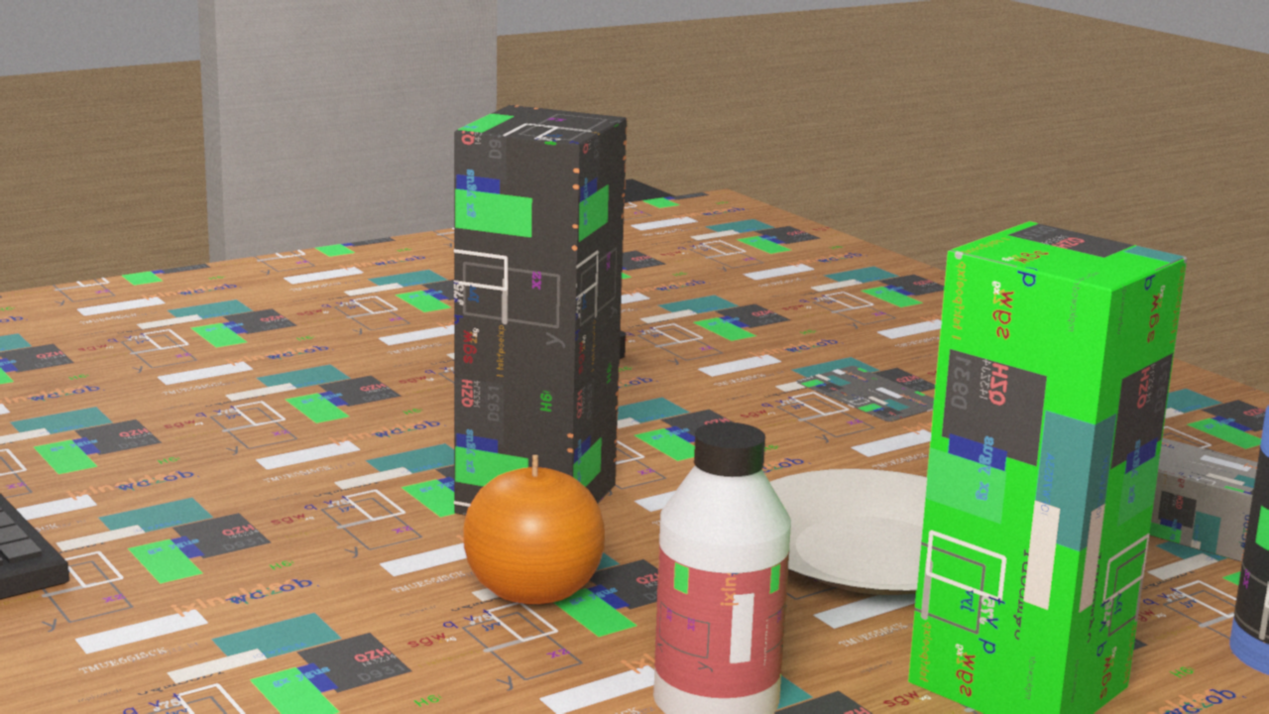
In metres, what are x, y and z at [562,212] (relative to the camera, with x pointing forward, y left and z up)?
(0.928, 0.036, 0.072)

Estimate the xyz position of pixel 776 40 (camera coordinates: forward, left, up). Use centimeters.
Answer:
(610.7, -46.6, 103.7)

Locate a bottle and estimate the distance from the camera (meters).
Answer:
[722,581], 0.781 meters

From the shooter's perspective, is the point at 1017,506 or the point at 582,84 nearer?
the point at 1017,506

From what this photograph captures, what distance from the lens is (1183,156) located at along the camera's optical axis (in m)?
4.712

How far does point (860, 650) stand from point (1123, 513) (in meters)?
0.148

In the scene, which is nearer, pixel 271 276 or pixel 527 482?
pixel 527 482

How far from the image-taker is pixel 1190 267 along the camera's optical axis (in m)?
3.776

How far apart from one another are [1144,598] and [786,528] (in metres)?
0.245

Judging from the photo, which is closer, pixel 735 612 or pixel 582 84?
pixel 735 612

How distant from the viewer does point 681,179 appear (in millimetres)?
4317

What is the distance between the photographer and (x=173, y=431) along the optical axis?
1101 mm

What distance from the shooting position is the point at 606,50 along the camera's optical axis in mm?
5840

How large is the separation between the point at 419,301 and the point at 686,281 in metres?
0.207

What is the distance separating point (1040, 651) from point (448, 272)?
2.370 ft

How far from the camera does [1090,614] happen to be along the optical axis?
0.796m

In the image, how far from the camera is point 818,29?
6.334m

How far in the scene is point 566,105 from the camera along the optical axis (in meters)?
5.045
